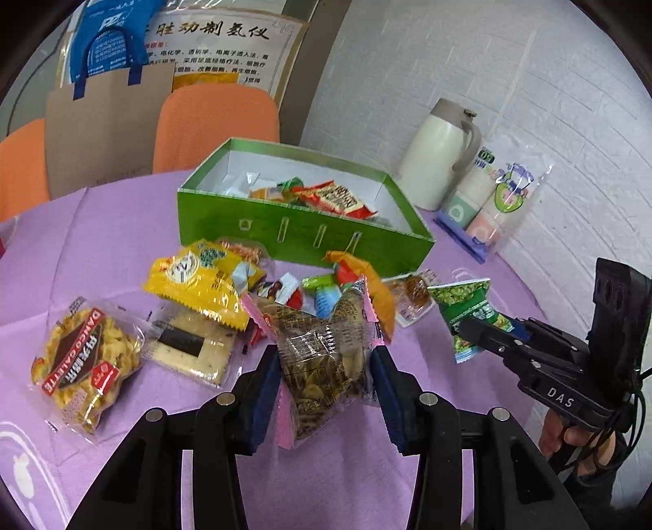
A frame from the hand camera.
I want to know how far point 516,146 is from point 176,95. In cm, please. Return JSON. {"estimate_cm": 77.2}
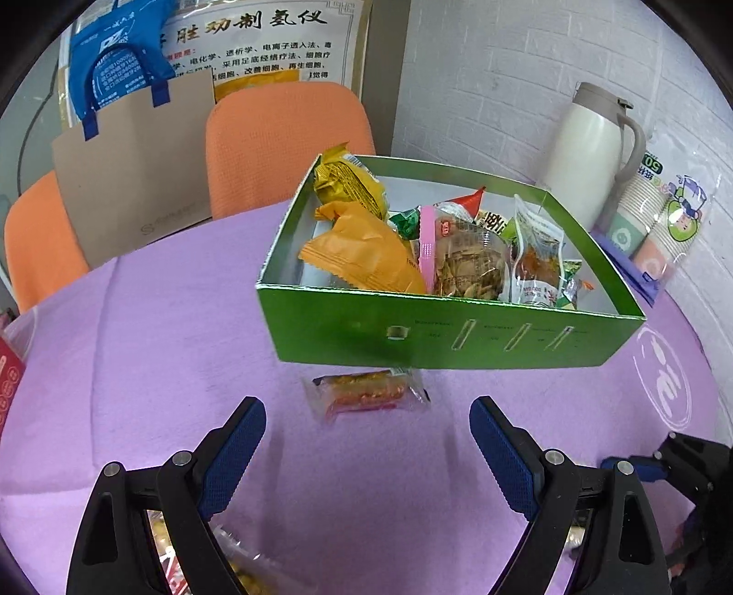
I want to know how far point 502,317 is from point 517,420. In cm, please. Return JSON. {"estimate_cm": 7.7}
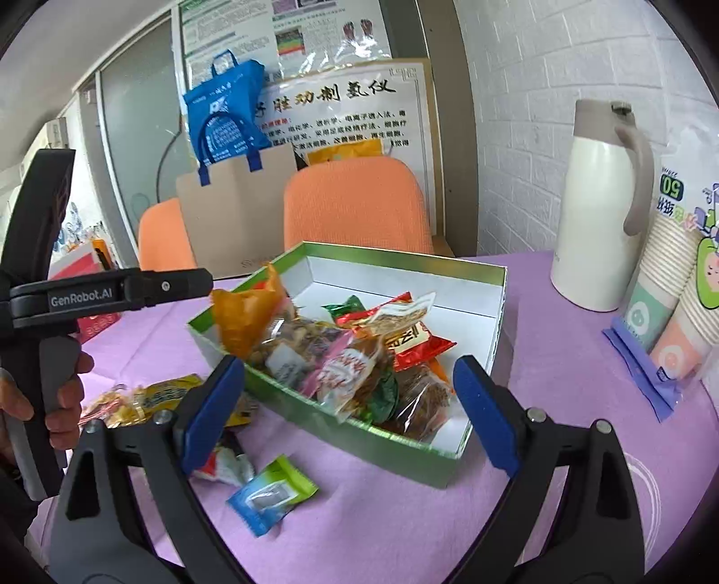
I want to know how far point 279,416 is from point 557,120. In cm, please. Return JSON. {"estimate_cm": 62.9}
